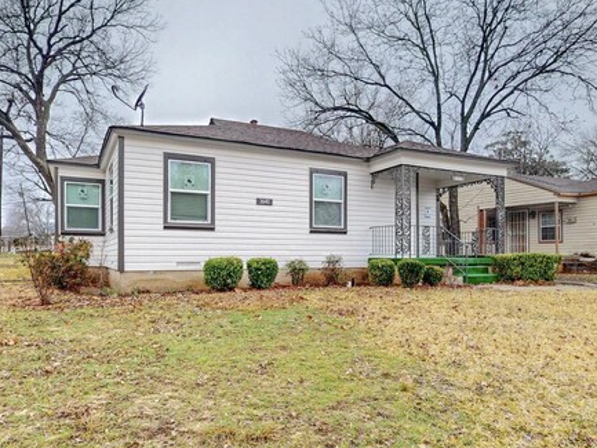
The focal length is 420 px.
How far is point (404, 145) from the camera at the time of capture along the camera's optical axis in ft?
39.2

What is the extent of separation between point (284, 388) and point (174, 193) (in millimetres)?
7019

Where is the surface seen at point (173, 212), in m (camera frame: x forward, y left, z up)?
(9.62, 2.88, 0.25)

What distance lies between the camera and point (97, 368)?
3984 mm

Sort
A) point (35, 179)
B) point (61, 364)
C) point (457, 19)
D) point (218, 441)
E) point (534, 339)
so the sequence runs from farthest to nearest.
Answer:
point (35, 179), point (457, 19), point (534, 339), point (61, 364), point (218, 441)

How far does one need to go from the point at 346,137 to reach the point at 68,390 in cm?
1988

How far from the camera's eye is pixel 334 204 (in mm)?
11638

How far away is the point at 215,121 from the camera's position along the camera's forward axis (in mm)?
13427

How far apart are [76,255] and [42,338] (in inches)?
198

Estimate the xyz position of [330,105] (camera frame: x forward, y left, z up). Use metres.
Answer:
(18.98, -1.45, 5.35)

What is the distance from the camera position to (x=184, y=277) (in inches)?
378

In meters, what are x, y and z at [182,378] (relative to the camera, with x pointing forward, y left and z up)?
(3.75, 1.05, -1.40)

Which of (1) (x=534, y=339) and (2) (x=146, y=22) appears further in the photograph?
(2) (x=146, y=22)

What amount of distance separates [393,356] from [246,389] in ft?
5.92

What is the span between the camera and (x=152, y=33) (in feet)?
67.3

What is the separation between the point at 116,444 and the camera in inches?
101

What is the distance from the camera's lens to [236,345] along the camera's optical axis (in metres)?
4.85

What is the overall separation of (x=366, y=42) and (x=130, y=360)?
17.7 metres

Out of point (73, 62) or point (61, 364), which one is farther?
point (73, 62)

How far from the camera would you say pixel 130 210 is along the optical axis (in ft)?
30.0

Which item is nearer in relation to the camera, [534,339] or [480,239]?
[534,339]

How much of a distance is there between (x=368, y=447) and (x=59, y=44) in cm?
2323

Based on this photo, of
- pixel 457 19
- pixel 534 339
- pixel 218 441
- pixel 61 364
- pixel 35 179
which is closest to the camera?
pixel 218 441
